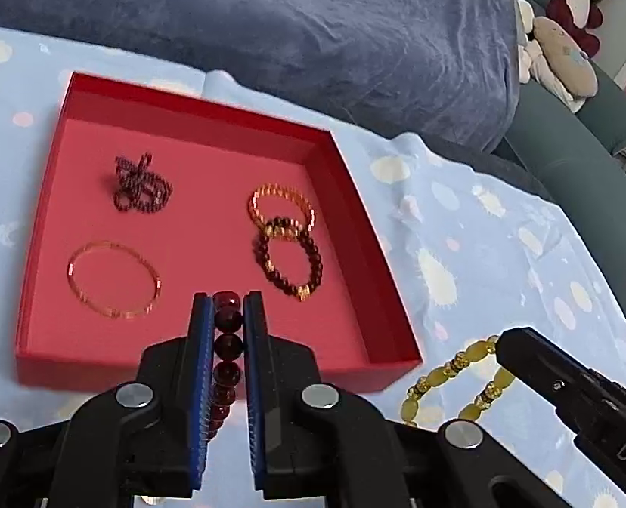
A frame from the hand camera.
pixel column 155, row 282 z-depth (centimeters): 29.0
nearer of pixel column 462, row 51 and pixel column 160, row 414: pixel column 160, row 414
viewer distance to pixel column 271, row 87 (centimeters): 94.5
